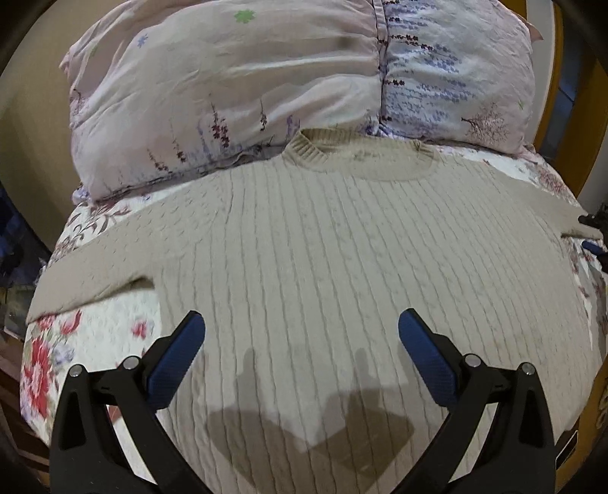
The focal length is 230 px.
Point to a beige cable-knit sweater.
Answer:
[342,266]

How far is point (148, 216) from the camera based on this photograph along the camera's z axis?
0.851 ft

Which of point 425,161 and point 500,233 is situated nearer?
point 500,233

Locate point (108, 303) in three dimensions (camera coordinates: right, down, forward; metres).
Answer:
(-0.207, 0.058, 0.182)

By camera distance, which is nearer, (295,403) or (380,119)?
(295,403)

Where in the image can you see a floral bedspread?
[95,342]

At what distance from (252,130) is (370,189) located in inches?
6.44

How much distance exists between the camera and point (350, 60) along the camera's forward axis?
23.9cm

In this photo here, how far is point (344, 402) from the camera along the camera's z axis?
127 millimetres

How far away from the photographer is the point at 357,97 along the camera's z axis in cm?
26.4

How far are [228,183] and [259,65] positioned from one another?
0.499ft

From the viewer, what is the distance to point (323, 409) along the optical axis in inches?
4.93

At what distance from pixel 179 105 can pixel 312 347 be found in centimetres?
29.3

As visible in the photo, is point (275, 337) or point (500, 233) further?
point (500, 233)

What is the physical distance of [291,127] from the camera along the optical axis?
0.276 m

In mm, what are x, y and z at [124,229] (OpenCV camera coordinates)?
(-240, -26, 247)

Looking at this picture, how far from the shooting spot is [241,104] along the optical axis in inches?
9.38

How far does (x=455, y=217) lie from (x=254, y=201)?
0.226 m

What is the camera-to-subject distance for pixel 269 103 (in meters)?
0.247
